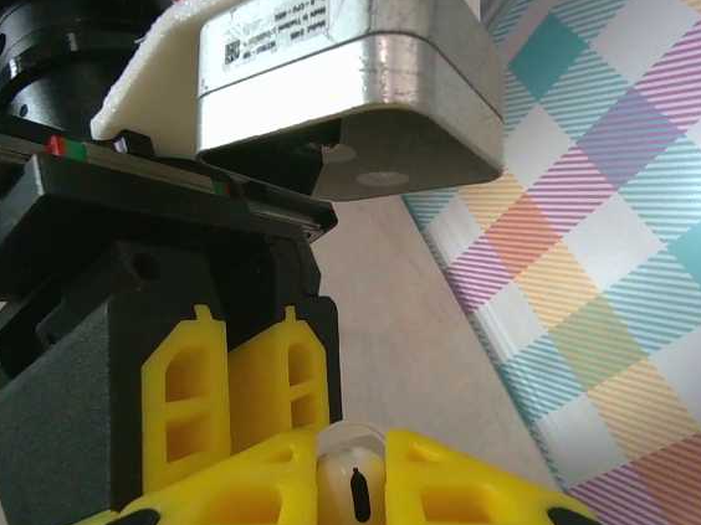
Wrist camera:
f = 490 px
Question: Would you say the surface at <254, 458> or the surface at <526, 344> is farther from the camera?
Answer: surface at <526, 344>

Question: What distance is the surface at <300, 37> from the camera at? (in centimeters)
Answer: 6.5

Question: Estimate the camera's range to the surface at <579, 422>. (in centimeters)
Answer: 59.7

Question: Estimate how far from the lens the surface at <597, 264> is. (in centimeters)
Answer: 59.8

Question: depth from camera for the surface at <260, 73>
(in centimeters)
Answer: 6.8

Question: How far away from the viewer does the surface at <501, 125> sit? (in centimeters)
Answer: 8.3

